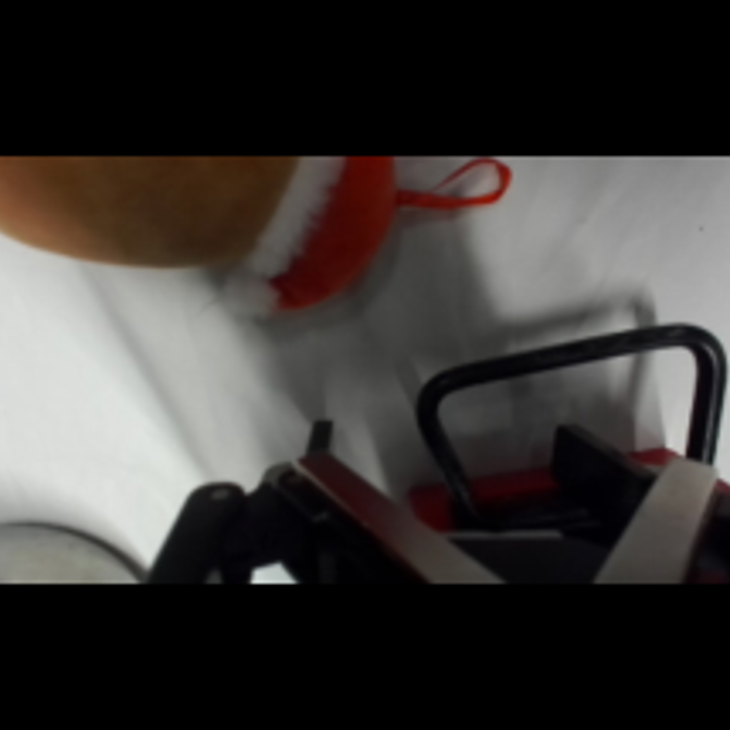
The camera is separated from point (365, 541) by 83 millimetres.
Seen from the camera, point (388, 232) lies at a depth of 154 millimetres.
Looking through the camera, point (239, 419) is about 179 millimetres away.
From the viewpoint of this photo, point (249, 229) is 129 millimetres away.
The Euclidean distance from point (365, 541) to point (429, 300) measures 104 millimetres.
